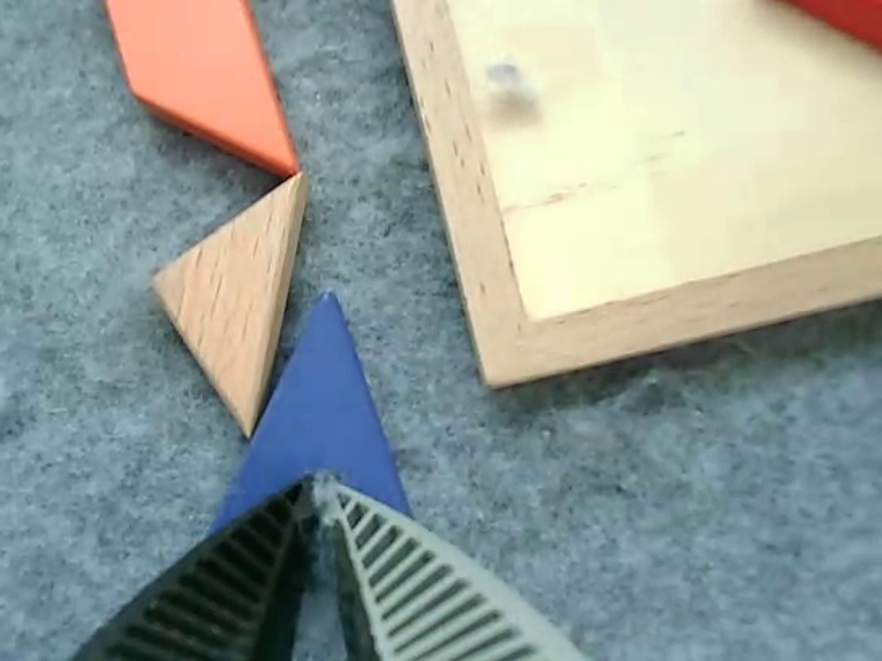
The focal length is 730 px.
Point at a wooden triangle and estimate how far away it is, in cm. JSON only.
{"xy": [233, 310], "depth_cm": 13.1}
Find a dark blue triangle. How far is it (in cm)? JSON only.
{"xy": [319, 412], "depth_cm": 12.7}
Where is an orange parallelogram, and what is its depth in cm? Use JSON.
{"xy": [196, 67], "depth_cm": 13.4}
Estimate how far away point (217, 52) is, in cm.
13.4
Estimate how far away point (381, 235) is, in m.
0.14
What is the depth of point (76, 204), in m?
0.15
